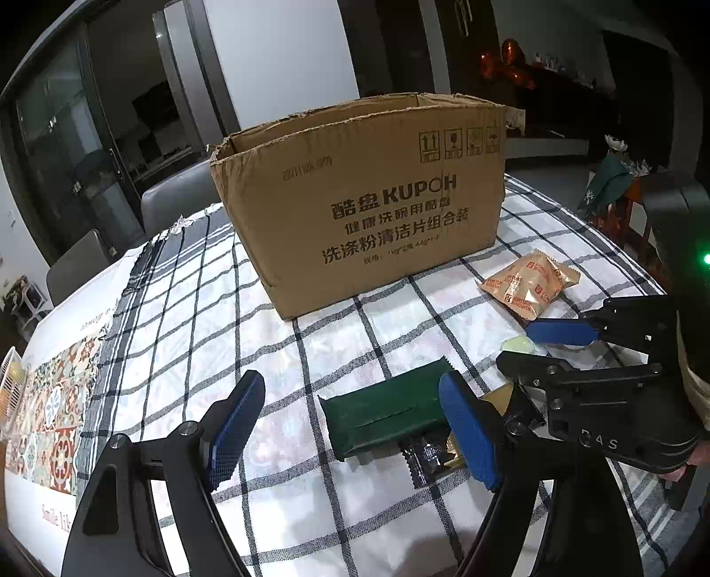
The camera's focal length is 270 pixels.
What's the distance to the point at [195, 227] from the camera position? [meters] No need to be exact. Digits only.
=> 0.47
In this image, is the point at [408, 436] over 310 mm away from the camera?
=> No.
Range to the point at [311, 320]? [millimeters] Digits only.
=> 236
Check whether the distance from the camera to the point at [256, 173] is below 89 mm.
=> No.
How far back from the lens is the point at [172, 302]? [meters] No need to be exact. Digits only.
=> 0.31
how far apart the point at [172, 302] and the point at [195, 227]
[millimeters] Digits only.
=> 240
